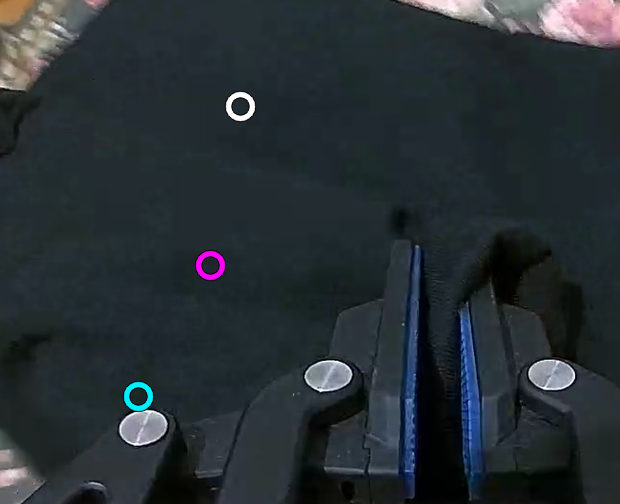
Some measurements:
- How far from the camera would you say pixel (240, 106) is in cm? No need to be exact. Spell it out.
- twenty centimetres
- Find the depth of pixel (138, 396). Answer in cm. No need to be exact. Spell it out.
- sixteen centimetres
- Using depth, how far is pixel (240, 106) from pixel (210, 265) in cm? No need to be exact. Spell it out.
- six centimetres
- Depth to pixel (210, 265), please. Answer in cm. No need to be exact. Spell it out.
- seventeen centimetres
